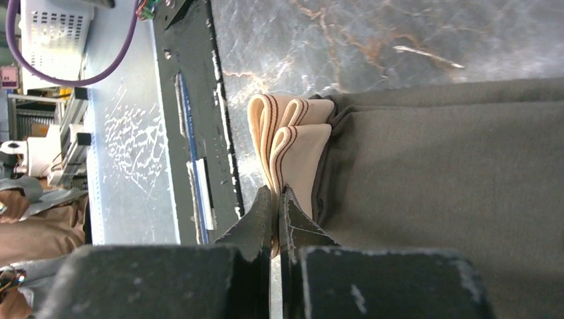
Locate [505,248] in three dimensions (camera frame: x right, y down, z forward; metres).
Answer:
(0.089, 0.035, 0.113)

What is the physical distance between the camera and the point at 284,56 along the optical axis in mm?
199

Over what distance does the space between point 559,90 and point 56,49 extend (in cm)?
80.5

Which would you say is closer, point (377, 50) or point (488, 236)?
point (488, 236)

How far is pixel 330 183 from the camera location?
16.8cm

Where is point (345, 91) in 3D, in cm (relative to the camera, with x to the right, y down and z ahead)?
(3.7, -4.0, 16.5)

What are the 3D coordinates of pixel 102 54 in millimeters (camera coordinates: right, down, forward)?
(-340, -201, 543)

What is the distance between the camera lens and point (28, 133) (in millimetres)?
2682

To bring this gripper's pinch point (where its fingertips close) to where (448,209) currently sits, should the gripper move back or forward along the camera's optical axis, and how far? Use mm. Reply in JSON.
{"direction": "back", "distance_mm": 23}

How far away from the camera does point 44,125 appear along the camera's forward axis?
9.158 ft

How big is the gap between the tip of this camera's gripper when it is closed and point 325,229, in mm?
44

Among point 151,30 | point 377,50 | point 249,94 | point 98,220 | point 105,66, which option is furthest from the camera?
point 98,220

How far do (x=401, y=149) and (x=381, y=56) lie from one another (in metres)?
0.049

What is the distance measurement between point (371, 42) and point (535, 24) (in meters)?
0.067

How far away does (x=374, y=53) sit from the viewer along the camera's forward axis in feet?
0.496

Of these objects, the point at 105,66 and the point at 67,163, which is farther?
the point at 67,163

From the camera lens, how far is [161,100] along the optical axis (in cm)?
34.2

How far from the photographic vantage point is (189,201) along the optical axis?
29.6 centimetres

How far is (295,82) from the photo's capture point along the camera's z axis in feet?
0.631

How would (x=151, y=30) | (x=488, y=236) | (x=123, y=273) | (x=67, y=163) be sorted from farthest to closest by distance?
1. (x=67, y=163)
2. (x=151, y=30)
3. (x=488, y=236)
4. (x=123, y=273)

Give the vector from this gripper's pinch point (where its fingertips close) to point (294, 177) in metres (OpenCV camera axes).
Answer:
(0.009, -0.008, -0.004)

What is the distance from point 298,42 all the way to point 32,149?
923mm

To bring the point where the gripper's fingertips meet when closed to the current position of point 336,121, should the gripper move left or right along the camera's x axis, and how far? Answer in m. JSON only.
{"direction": "right", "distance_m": 0.033}

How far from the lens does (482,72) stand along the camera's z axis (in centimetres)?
11.7

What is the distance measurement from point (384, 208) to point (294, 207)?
0.061 metres

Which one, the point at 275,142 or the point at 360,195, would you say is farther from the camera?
the point at 360,195

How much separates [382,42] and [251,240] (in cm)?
12.3
